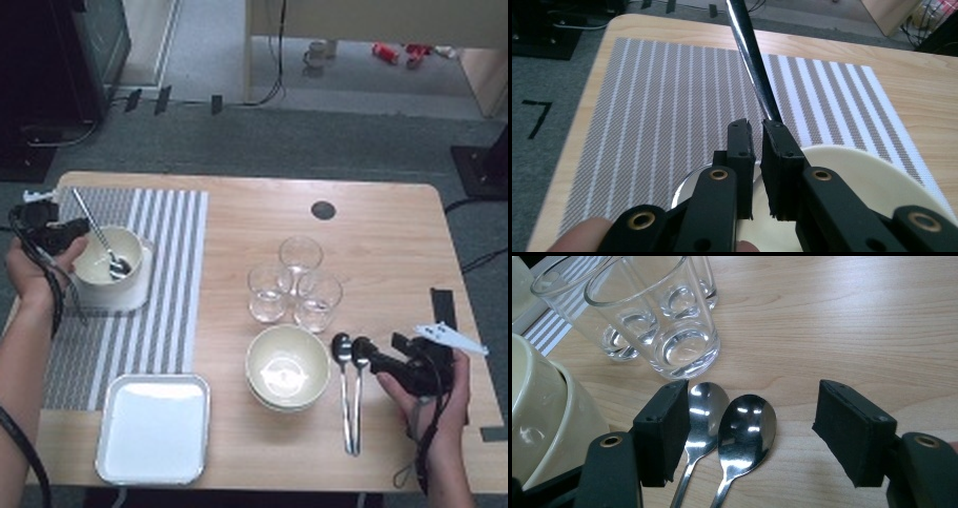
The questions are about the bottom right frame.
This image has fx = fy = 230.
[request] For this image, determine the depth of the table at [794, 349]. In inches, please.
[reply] It's about 7.2 in away.
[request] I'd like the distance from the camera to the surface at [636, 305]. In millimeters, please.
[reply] Approximately 129 mm.
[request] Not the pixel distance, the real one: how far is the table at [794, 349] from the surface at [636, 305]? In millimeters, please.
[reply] Roughly 118 mm.
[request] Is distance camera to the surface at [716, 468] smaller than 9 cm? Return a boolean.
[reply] false
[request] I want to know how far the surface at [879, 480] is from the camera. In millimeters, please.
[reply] About 73 mm.
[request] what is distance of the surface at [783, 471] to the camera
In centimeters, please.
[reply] Roughly 13.4 cm from the viewpoint.
